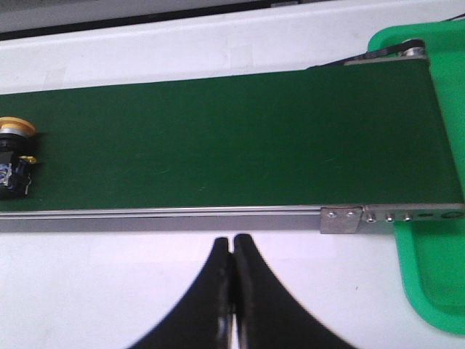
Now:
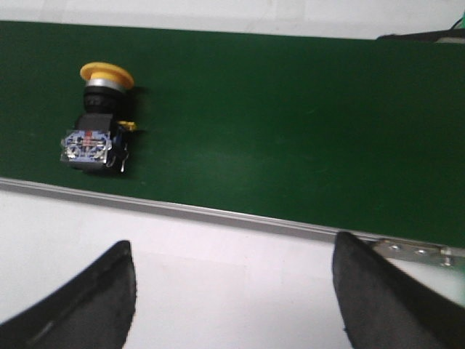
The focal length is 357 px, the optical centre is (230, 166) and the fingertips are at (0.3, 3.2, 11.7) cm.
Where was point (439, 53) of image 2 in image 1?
[343, 72]
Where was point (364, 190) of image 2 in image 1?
[303, 175]
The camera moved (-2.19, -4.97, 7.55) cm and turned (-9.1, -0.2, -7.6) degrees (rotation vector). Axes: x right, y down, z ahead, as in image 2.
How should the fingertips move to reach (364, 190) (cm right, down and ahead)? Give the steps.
Same point in image 1: (303, 175)
Lens distortion: small
Without the rotation = (303, 175) rotated by (9.1, 0.2, 7.6) degrees = (307, 128)
Disparity in y = 128 - 190 = -62 px
Pixels from centre = 128 - 166 = -38 px
Depth = (focal length * move down - pixels from centre * move ahead) / disparity = (357 * (-4.97) - (-38) * 7.55) / (-62) = (-1774.29 - (-286.9)) / (-62) = -1487.39 / (-62) = 24.0 cm
Right of the camera = (x - centre x) * depth / focal length = (364 - 230) * 24.0 / 357 = 9.0 cm
Down from the camera = (y - centre y) * depth / focal length = (190 - 166) * 24.0 / 357 = 1.6 cm
From the fingertips = (right, down, depth) - fingertips = (9.0, 1.6, 24.0) - (0.3, 3.2, 11.7) = (8.7, -1.6, 12.3) cm
Is that point where the fingertips would close? no
